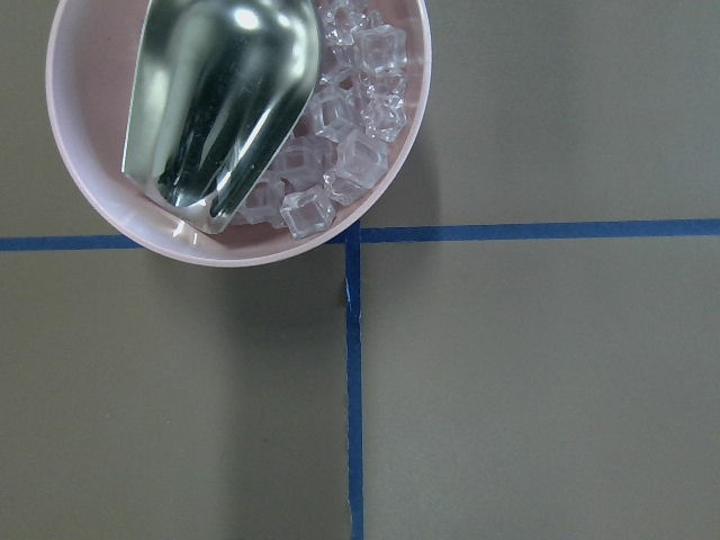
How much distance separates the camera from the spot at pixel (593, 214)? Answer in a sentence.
Relative to the camera, the spot at pixel (593, 214) sits at a depth of 32.9 centimetres.
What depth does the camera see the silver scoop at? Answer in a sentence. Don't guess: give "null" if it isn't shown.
From where the picture was taken, the silver scoop is about 27.6 centimetres away.
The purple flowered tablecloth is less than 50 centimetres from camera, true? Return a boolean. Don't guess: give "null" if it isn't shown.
null
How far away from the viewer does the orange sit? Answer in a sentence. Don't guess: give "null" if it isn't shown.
null
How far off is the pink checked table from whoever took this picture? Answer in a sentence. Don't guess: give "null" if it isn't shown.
null
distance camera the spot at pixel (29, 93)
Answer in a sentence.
Measured from the camera, the spot at pixel (29, 93) is 38.0 centimetres away.
